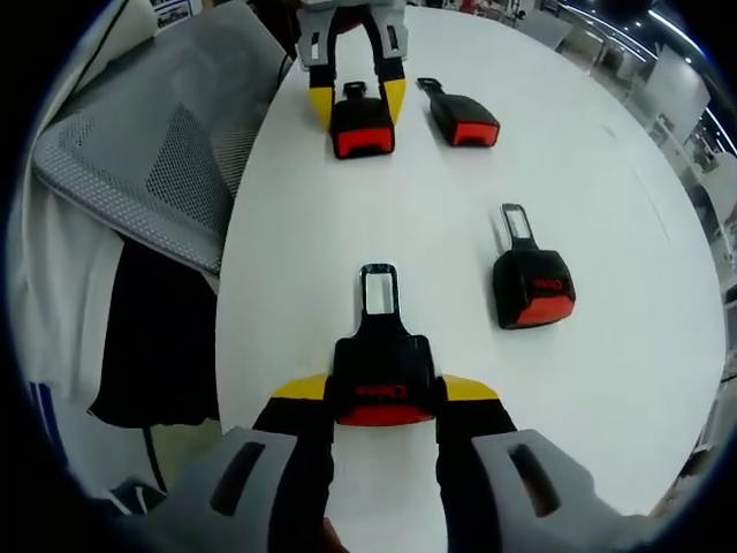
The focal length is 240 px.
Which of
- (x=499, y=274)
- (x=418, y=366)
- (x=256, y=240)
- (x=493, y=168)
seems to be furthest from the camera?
(x=493, y=168)

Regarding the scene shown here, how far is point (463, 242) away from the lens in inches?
6.59

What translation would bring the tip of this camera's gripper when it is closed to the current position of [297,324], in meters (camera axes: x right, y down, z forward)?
(-0.052, -0.032, 0.020)

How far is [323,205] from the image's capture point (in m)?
0.18

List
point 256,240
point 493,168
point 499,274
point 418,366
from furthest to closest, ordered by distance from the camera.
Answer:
point 493,168 → point 256,240 → point 499,274 → point 418,366

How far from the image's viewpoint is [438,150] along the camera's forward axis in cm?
20.5

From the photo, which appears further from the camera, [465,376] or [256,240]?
[256,240]

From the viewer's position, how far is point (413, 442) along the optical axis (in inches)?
4.66

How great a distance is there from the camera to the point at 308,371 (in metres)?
0.13

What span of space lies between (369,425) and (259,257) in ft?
0.43

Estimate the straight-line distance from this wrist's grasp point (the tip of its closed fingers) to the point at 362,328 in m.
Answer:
0.04

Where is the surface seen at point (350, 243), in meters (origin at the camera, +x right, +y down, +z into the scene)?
(-0.017, -0.023, 0.166)

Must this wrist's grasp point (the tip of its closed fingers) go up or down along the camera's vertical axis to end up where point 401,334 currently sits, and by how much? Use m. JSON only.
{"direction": "up", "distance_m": 0.030}

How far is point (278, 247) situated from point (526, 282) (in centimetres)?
16.6

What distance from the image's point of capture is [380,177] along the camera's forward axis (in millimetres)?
189

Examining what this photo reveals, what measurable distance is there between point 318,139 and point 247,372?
0.21m

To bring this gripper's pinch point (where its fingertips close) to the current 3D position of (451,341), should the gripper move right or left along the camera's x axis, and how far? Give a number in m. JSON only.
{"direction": "right", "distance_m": 0.043}

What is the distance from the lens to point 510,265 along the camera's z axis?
13.3 cm

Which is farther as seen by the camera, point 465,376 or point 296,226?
point 296,226

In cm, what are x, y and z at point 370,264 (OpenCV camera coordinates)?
(-0.4, -0.8, 16.1)

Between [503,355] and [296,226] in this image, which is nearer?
[503,355]

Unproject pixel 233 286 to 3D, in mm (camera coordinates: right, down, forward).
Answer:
(-101, 7, 153)

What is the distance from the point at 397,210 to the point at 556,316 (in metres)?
0.14

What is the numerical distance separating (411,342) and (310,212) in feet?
0.39

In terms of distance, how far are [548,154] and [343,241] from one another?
275mm

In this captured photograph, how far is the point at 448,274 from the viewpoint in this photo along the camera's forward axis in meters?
0.16

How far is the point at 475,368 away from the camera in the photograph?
0.14 metres
